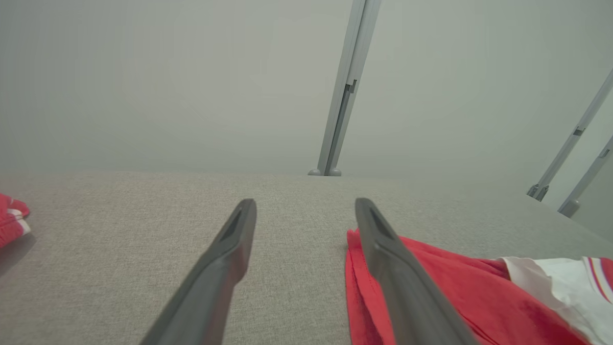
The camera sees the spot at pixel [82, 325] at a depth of 16.1 cm.
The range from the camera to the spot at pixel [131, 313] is 17.4 cm.
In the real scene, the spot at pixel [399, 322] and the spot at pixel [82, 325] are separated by 20.8 cm, point to point.
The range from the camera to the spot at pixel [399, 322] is 6.4 cm.
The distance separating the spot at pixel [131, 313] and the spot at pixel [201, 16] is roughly 53.5 cm.
